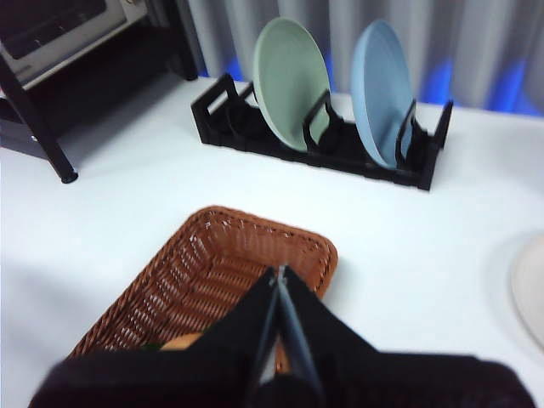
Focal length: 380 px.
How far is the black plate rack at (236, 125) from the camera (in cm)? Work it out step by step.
Actual size ~ 12.4 cm
Edge pixels: (309, 164), (325, 92)
Size in pixels = sqrt((325 - 309)**2 + (164 - 92)**2) = 74 px
Depth = focal length * actual size / size in pixels = 380 * 12.4 / 74 = 63.7 cm
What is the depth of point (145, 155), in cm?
71.5
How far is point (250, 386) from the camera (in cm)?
7.5
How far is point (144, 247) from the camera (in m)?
0.55
